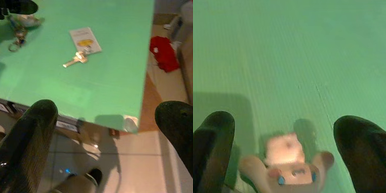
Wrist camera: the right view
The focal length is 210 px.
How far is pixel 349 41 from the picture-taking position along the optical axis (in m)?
0.19

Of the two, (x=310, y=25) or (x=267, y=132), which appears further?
(x=310, y=25)

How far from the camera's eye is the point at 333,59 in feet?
0.59

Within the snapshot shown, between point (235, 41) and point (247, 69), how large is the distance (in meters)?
0.03

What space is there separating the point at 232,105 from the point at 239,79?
22 millimetres

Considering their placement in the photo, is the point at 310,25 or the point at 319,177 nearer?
the point at 319,177

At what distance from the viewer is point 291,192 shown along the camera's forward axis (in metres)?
0.10

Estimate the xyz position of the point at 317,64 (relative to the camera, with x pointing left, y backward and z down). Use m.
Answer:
(-0.022, -0.174, -0.026)

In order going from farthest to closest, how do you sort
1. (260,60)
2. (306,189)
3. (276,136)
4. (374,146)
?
(260,60) → (276,136) → (306,189) → (374,146)

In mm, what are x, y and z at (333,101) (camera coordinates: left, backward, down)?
(-32, -159, 4)

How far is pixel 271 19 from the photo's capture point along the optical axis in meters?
0.19

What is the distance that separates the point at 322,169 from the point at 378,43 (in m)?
0.14

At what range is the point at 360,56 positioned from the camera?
0.616ft

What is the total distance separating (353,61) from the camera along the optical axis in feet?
0.60

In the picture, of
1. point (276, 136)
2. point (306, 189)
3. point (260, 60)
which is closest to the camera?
point (306, 189)

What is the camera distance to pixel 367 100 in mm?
166

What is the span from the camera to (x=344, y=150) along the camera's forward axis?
98 mm

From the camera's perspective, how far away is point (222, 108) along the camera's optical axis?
138mm

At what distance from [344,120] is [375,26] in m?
0.15

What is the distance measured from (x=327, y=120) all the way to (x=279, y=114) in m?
0.04

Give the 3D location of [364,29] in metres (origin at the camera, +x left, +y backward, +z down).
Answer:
(-0.070, -0.206, -0.063)

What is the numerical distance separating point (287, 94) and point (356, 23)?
10.8 centimetres

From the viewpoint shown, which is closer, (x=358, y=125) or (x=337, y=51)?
(x=358, y=125)
